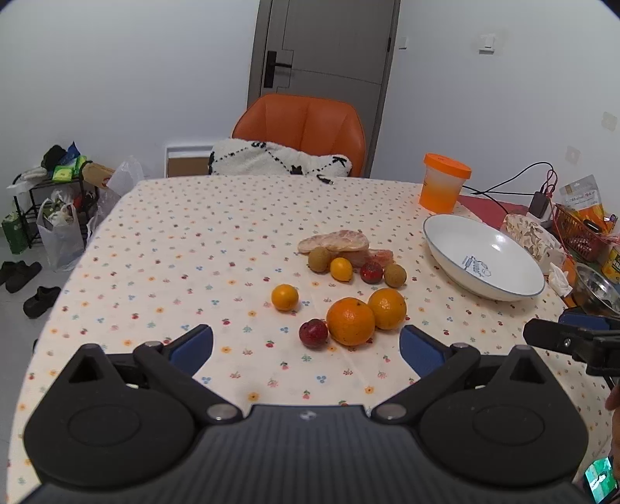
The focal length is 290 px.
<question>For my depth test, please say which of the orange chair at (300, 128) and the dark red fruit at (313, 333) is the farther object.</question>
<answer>the orange chair</answer>
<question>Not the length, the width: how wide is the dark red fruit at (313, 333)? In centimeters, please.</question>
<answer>2.5 centimetres</answer>
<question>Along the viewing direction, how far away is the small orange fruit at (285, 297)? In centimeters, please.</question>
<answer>26.2 centimetres</answer>
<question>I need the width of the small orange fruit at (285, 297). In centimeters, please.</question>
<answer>2.7 centimetres</answer>
